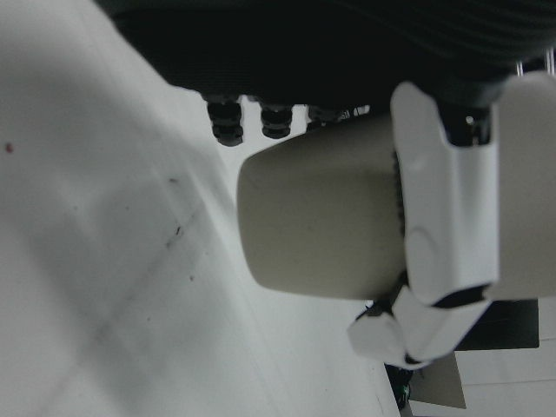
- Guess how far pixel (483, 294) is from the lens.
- 0.083m.
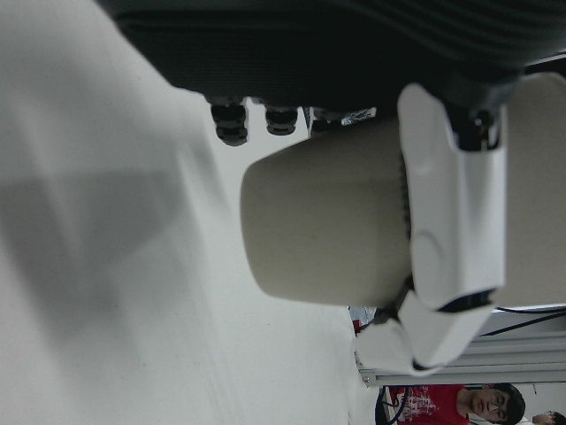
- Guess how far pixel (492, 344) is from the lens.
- 0.584m.
